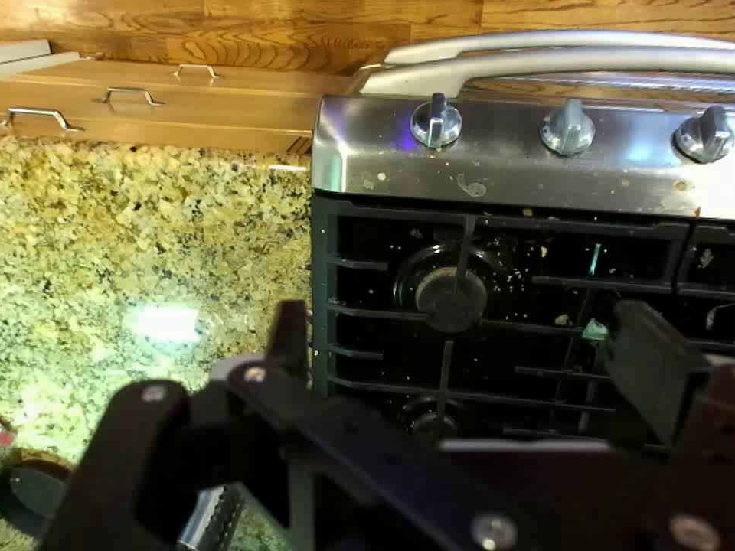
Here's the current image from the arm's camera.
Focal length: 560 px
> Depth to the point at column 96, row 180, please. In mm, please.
632mm
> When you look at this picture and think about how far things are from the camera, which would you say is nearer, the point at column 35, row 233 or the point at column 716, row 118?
The point at column 716, row 118
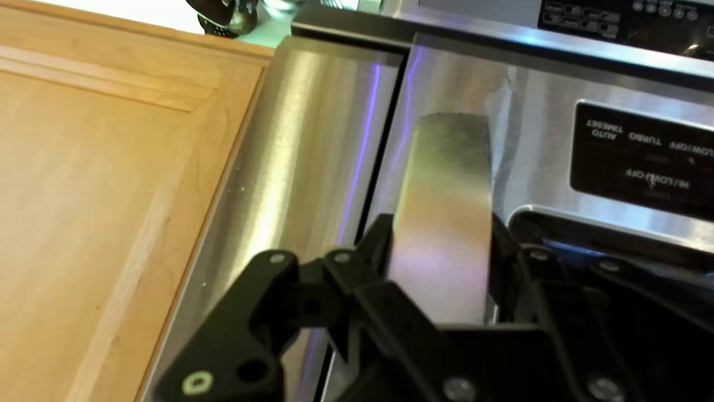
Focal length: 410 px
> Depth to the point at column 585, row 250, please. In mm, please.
206mm
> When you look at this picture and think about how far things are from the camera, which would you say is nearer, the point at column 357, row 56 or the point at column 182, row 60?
The point at column 357, row 56
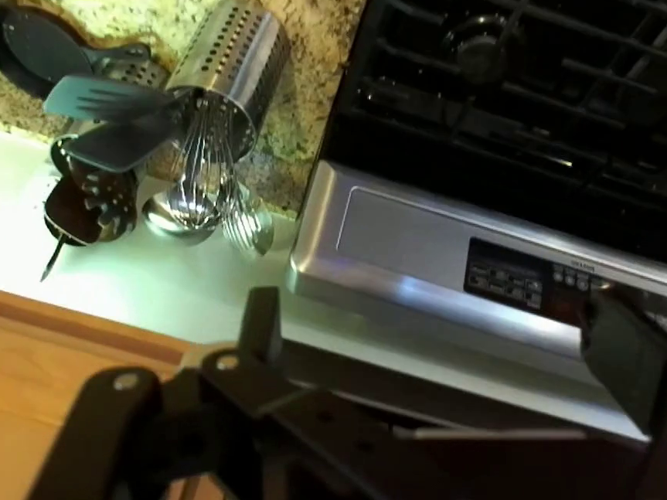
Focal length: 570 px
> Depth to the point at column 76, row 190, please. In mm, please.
660mm
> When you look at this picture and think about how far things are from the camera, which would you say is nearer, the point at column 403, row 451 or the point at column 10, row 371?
The point at column 403, row 451
